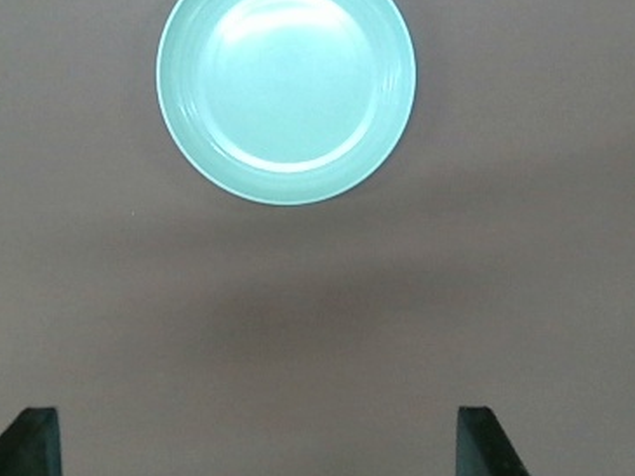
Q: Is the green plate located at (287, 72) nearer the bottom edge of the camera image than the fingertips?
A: No.
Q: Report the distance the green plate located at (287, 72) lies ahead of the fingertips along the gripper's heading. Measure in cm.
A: About 37.7 cm, forward only.
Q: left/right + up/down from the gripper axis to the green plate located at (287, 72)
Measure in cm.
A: Move 0.2 cm to the left and 10.5 cm up.
